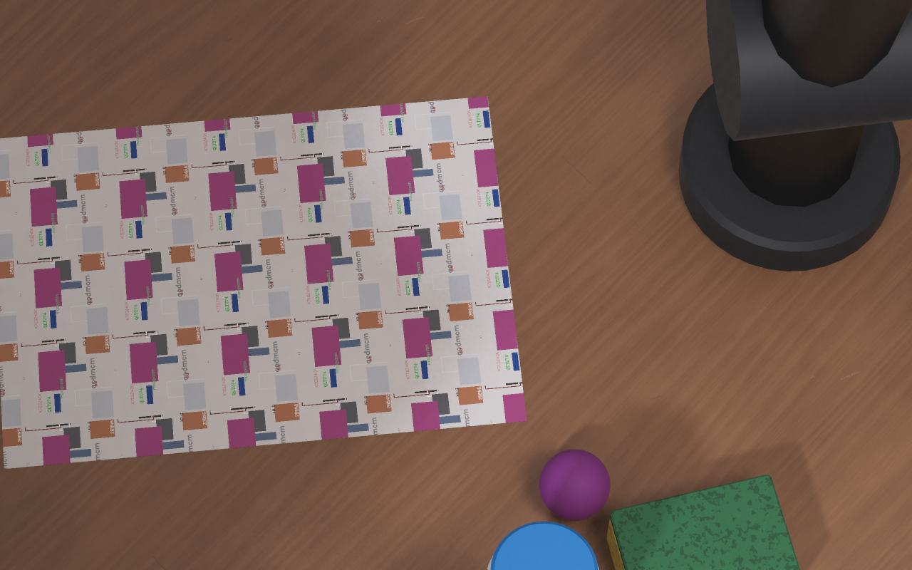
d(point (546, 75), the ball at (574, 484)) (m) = 0.3
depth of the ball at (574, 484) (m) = 1.7
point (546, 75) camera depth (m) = 1.8
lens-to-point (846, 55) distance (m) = 1.6
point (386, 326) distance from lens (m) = 1.8
